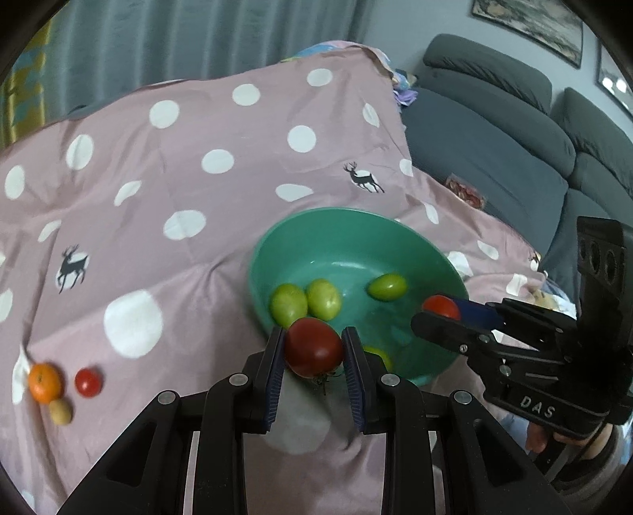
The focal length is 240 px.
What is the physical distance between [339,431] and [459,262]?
0.38m

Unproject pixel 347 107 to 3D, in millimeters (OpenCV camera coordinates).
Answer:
(81, -402, 501)

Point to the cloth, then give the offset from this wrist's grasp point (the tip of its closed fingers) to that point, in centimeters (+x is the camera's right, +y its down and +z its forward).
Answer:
(198, 130), offset (-25.1, -33.6, 28.9)

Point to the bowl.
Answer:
[356, 225]

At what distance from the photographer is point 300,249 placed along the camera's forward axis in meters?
0.27

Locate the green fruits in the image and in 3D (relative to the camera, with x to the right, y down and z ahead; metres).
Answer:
(289,303), at (-0.024, 0.031, 0.227)

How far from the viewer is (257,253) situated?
0.20m

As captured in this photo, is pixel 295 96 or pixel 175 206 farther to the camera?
pixel 295 96

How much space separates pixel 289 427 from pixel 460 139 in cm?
81.3

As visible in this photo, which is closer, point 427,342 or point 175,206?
point 427,342

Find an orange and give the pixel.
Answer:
(44, 382)

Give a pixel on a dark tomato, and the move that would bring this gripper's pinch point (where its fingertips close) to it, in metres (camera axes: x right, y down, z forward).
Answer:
[313, 347], offset (0.000, -0.001, -0.027)

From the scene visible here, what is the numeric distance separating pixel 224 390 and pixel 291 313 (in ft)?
0.51

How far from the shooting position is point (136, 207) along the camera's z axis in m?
0.32

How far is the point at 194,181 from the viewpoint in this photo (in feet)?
1.30

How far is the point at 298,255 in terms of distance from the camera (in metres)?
0.27

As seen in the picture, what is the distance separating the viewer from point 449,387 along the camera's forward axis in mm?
211

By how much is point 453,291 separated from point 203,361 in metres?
0.26

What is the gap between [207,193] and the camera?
384 mm

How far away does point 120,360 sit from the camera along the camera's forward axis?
0.571ft

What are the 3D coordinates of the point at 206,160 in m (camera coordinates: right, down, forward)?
(-0.224, -0.228, 0.434)

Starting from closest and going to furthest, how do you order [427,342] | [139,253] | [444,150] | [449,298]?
[449,298] < [427,342] < [139,253] < [444,150]
